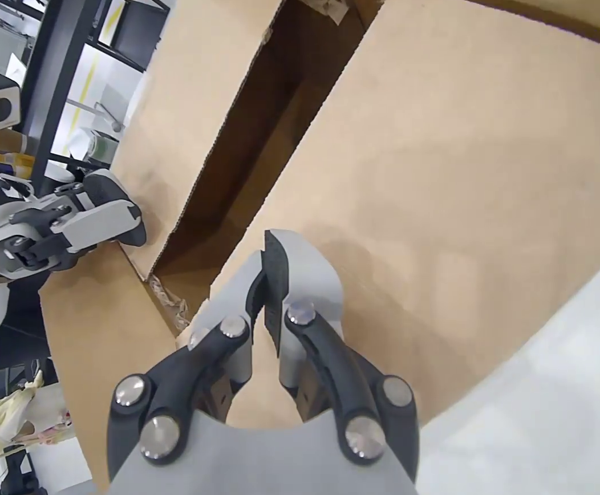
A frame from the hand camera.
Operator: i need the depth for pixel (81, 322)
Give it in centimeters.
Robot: Roughly 22.2 centimeters
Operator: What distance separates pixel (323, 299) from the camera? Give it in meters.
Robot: Roughly 0.086 meters
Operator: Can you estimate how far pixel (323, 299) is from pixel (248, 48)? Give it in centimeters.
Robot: Roughly 16.3 centimeters
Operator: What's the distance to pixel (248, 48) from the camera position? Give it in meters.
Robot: Roughly 0.161 meters
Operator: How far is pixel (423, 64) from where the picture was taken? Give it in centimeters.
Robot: Roughly 11.5 centimeters
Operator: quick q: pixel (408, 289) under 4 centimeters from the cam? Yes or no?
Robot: No
